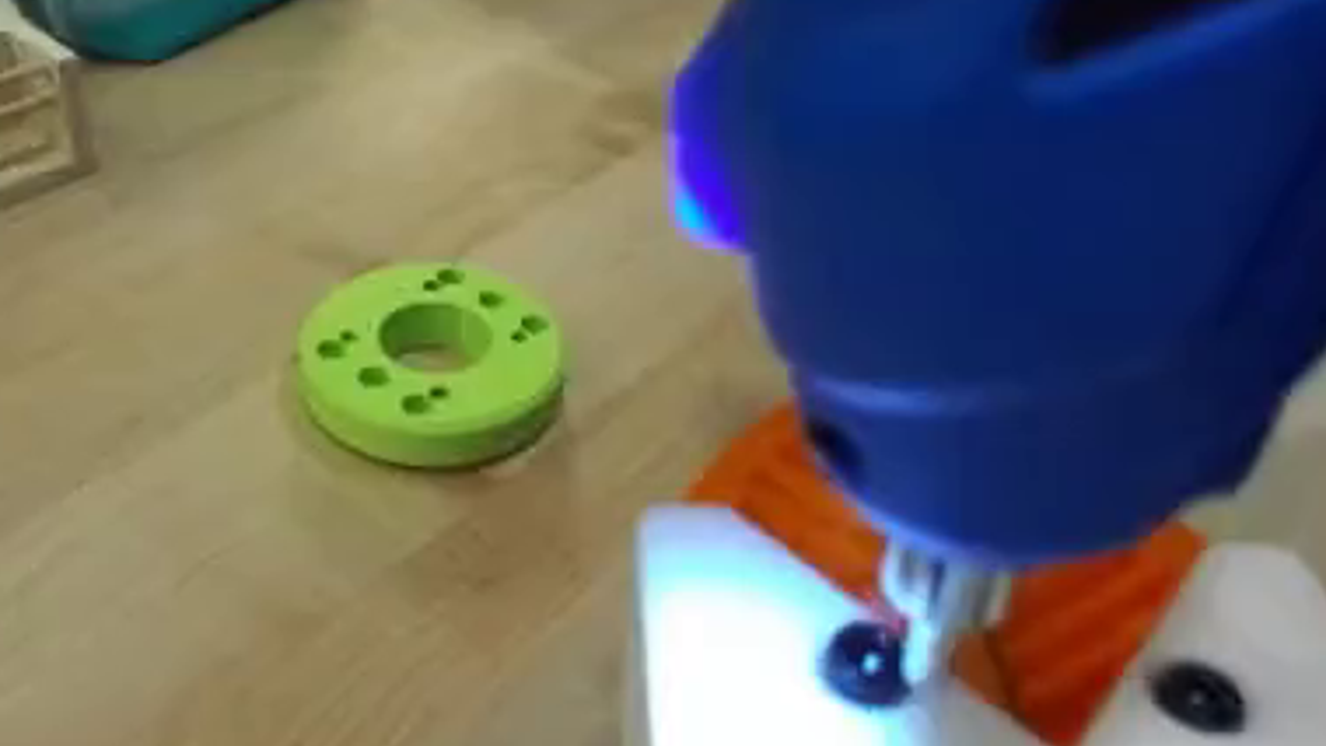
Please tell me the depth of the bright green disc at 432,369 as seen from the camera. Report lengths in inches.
The depth is 17.2 inches.
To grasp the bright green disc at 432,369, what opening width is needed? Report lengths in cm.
It measures about 8.4 centimeters.
